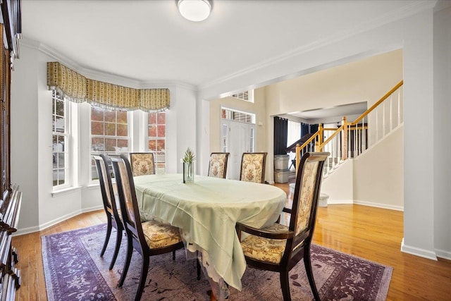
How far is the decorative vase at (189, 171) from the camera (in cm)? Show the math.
Endpoints: (188, 162), (189, 182)
Actual size ≈ 22.8 cm
Size in the image = √((189 − 188)² + (182 − 162)²) = 20 px
Focal length ≈ 210 px
Distance from the camera = focal length × actual size ÷ size in the image = 210 × 22.8 ÷ 20 = 239.4 cm
